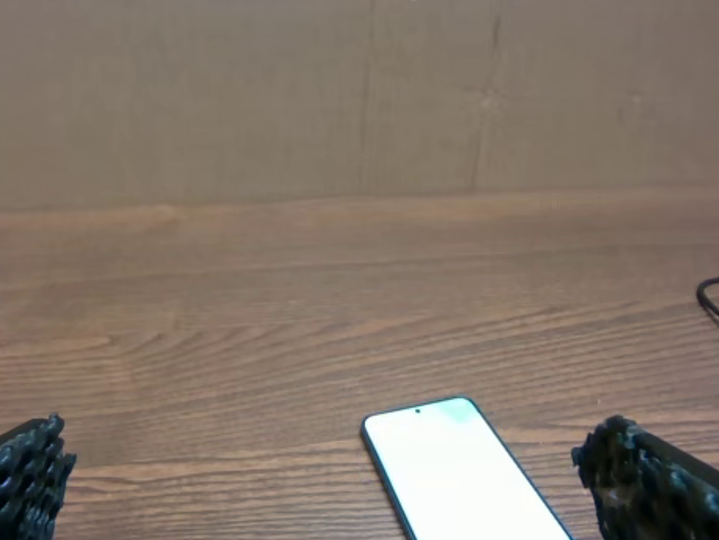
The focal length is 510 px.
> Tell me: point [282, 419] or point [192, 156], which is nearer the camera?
point [282, 419]
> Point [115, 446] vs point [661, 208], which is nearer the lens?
point [115, 446]
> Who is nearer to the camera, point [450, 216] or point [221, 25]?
point [221, 25]
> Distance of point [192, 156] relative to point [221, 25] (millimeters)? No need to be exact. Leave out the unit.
144
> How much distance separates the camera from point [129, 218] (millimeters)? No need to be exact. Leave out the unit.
555
